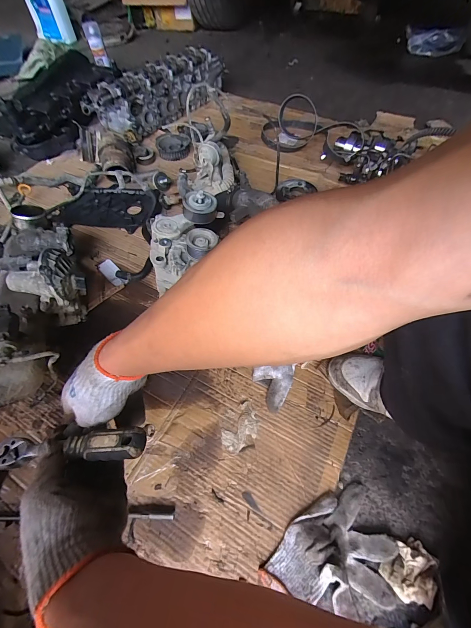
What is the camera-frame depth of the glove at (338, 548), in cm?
40.7
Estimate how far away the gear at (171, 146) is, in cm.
97.1
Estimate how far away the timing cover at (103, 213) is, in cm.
79.6
